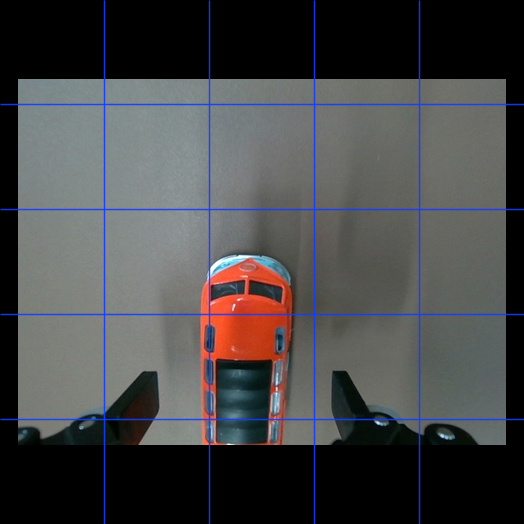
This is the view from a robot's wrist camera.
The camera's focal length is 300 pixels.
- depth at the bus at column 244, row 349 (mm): 144
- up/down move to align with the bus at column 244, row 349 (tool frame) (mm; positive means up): 23
